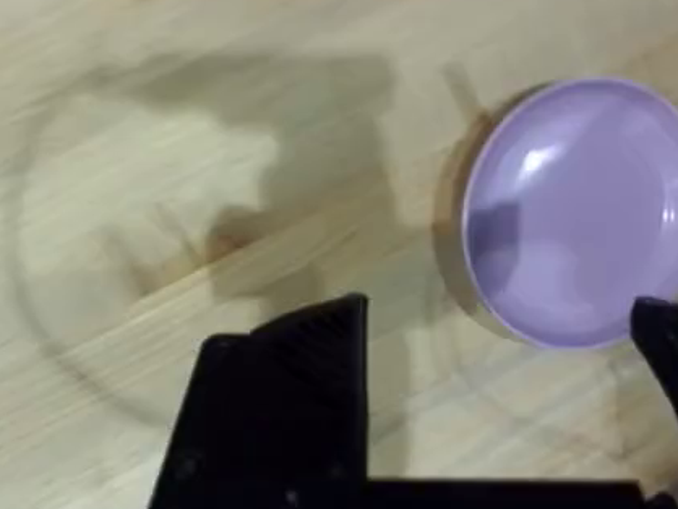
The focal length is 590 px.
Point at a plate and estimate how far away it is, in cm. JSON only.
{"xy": [586, 211], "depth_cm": 39.9}
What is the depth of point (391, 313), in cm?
38.1
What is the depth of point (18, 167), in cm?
31.9
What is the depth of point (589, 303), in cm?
41.3
